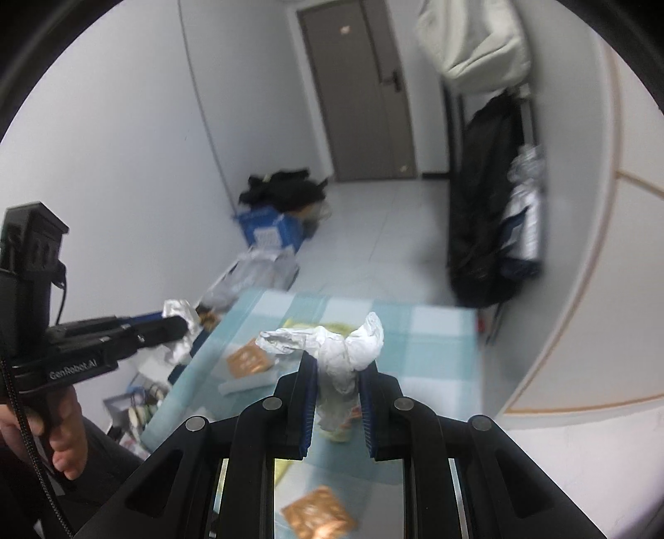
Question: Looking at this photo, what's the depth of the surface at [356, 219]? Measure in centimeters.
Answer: around 167.6 cm

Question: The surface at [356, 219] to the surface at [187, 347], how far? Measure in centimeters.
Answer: around 161.1 cm

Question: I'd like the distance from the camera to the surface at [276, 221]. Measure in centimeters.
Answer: around 132.0 cm

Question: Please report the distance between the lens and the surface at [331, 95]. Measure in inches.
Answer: around 73.8 in

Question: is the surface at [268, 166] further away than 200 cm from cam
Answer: no

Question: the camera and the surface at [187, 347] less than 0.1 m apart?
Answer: no

